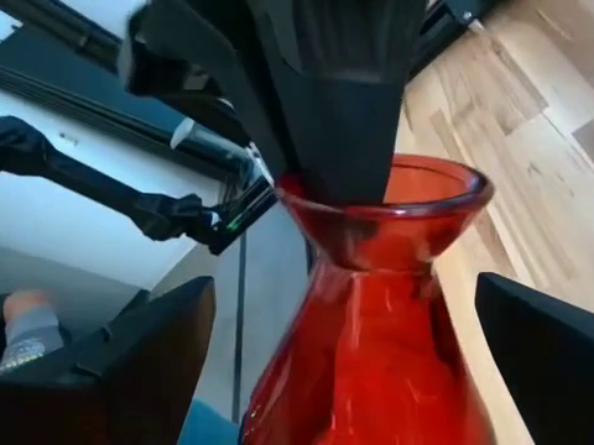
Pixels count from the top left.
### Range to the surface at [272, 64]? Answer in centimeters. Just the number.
8.9

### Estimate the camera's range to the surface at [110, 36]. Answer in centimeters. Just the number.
48.6

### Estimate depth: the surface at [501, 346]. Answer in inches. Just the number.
3.6

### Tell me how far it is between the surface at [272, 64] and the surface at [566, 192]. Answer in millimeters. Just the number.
314

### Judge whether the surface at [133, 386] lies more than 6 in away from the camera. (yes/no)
no

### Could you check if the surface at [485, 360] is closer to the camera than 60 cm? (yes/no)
yes

